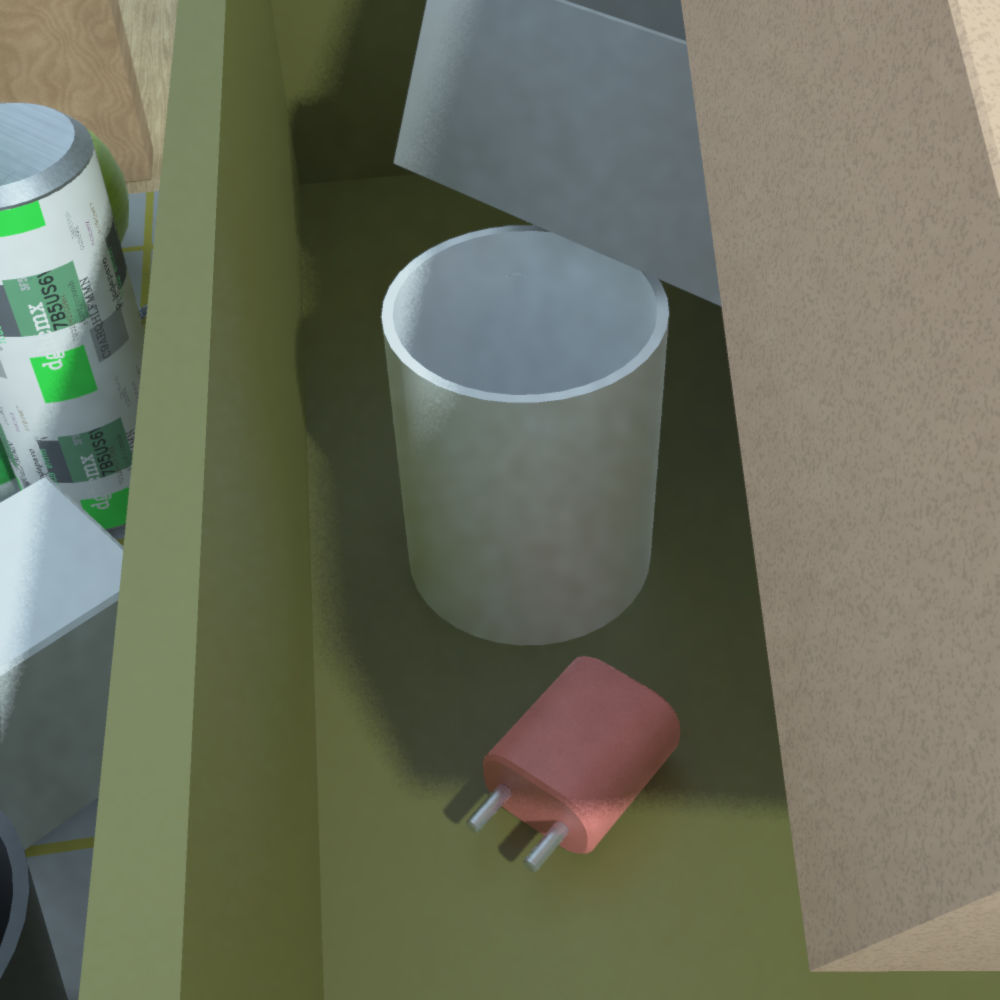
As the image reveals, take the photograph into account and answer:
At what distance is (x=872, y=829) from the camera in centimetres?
18.4

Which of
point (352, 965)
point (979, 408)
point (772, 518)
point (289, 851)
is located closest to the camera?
point (979, 408)

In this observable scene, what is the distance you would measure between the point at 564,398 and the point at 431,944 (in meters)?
0.14

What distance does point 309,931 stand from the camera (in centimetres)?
32.4

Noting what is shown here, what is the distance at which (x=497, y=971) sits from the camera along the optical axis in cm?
34.5

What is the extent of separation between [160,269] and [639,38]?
6.02 inches

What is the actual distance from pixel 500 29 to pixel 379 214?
20.6 cm

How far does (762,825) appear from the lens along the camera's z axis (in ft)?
1.22

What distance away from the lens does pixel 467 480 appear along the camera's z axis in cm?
37.2

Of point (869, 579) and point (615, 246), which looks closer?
point (869, 579)

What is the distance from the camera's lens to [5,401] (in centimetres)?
41.6

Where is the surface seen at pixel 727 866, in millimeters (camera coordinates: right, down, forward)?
(60, 97, 364)

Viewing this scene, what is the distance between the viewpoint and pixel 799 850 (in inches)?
8.12

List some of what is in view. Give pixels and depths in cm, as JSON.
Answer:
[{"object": "can", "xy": [65, 316], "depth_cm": 39.5}, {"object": "charger", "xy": [578, 758], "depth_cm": 35.9}]

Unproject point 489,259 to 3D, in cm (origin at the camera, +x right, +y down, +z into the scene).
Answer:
(-0.3, -7.1, 40.5)

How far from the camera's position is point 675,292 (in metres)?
0.54

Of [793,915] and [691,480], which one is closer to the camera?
[793,915]

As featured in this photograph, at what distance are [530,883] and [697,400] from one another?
0.658 ft
